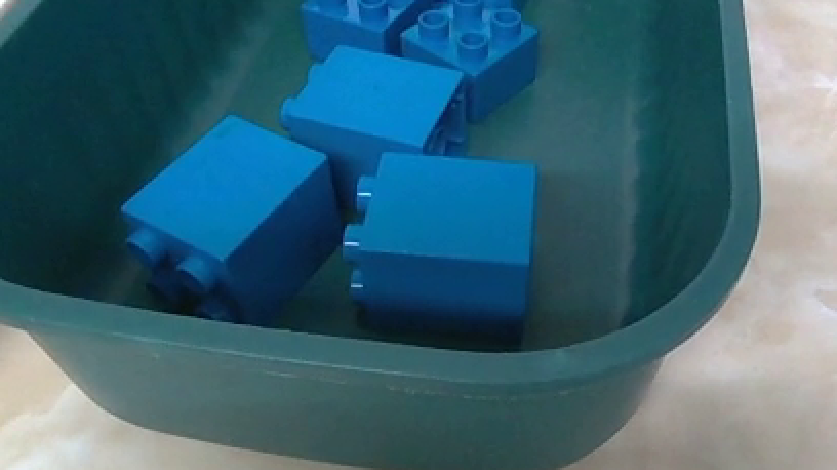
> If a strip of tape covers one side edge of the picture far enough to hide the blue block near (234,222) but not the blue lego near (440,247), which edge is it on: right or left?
Left
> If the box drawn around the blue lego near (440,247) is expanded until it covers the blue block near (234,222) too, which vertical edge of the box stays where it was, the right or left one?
Right
